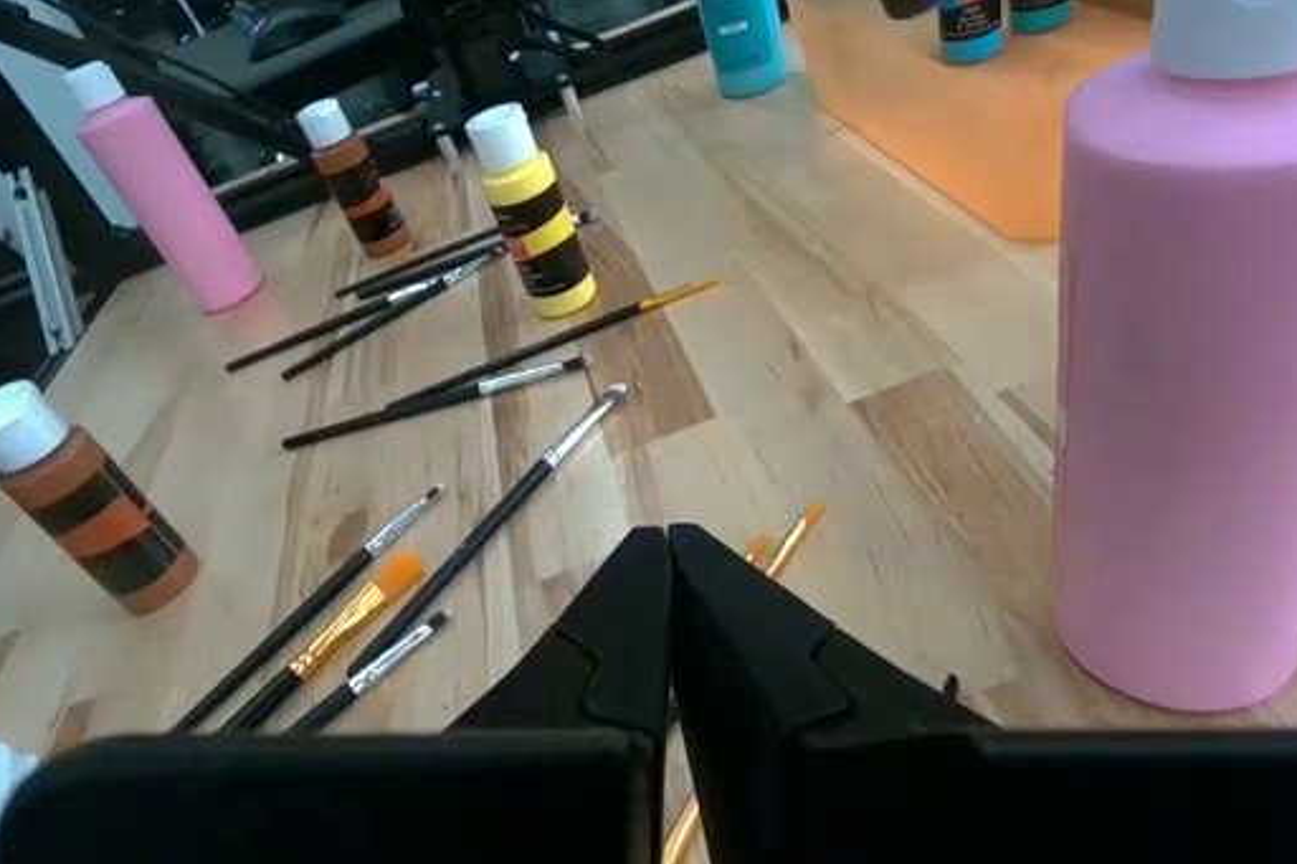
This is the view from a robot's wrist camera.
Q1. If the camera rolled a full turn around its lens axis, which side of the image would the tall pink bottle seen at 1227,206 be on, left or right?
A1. right

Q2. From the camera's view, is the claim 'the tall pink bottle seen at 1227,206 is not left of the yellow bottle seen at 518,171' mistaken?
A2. no

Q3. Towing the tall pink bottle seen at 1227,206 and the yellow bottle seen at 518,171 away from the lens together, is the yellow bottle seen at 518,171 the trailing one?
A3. no

